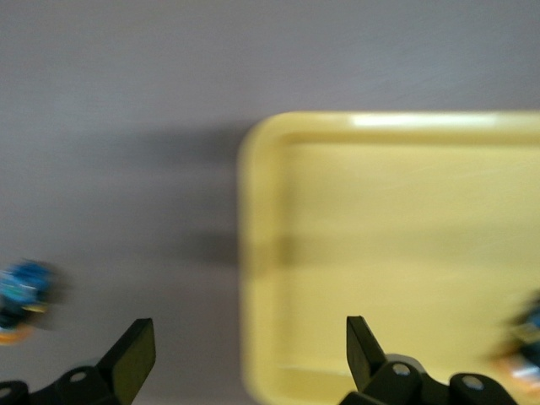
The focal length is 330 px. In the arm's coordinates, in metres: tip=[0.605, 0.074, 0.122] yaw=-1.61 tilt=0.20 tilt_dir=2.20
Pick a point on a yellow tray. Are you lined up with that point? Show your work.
Yellow tray: pixel (398, 219)
Going straight down, the gripper lands at: (280, 239)
Offset right in the image ≈ 0.095 m
Offset up in the image ≈ 0.021 m
Image right, in the arm's axes = (cos(yaw), sin(yaw)) = (cos(-1.61), sin(-1.61)) = (-0.039, -0.999)
Image up, in the arm's axes = (-sin(yaw), cos(yaw)) = (0.999, -0.039)
Move = offset right * image right + offset up * image up = 0.095 * (-0.039, -0.999) + 0.021 * (0.999, -0.039) = (0.017, -0.096) m
Target = tip + move = (0.605, 0.074) + (0.017, -0.096) = (0.622, -0.022) m
Distance to move = sqrt(0.017^2 + (-0.096)^2) = 0.097 m
Lined up (within 0.02 m)? 0.097 >= 0.02, so no
